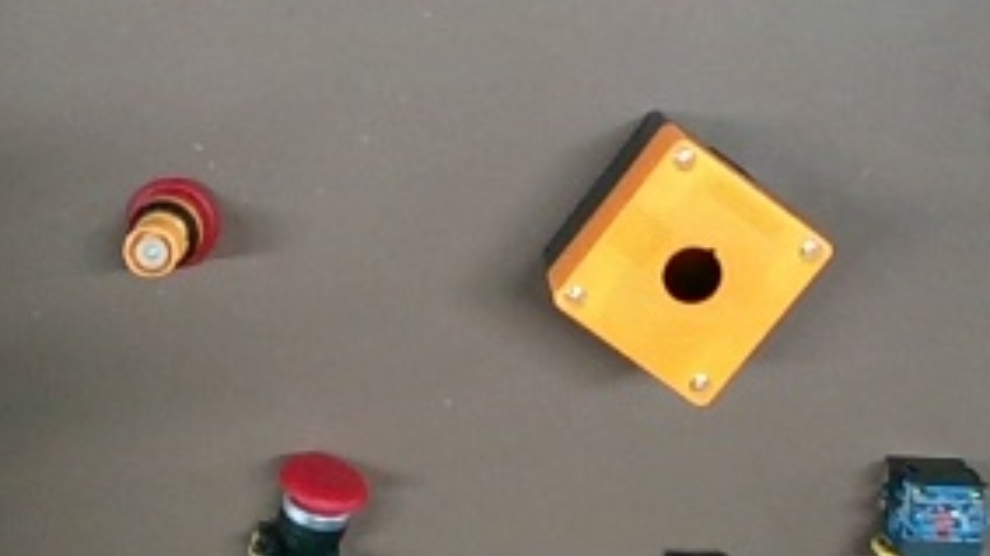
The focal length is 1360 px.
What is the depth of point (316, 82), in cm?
55.0
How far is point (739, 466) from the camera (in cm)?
57.3
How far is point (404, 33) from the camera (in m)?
0.544
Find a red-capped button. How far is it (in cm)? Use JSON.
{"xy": [320, 484], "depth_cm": 56.4}
